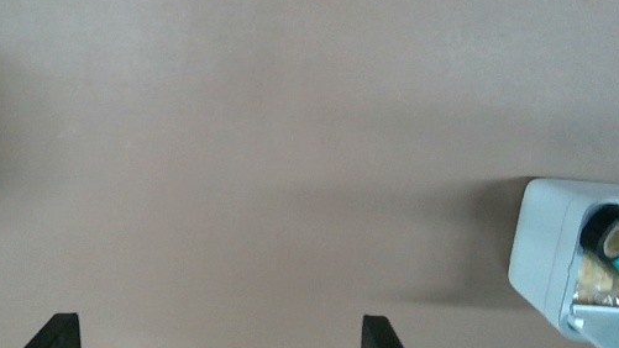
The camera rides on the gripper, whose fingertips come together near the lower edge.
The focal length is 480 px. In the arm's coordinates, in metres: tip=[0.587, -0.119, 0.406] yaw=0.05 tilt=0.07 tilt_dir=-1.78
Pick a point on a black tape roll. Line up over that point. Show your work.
Black tape roll: pixel (610, 233)
Spot straight below the gripper: (248, 165)
Error right in the picture: about 0.333 m
Error up in the picture: about -0.048 m
Picture right, in the arm's axes = (cos(yaw), sin(yaw)) = (cos(0.05), sin(0.05)) = (0.999, 0.050)
Picture up, in the arm's axes = (-sin(yaw), cos(yaw)) = (-0.050, 0.999)
Move = error right * picture right + error up * picture up = 0.333 * (0.999, 0.050) + (-0.048) * (-0.050, 0.999) = (0.335, -0.031) m
New position = tip + move = (0.587, -0.119) + (0.335, -0.031) = (0.922, -0.150) m
Distance to move = sqrt(0.335^2 + (-0.031)^2) = 0.336 m
Lined up before the move (within 0.02 m)? 0.336 >= 0.02, so no
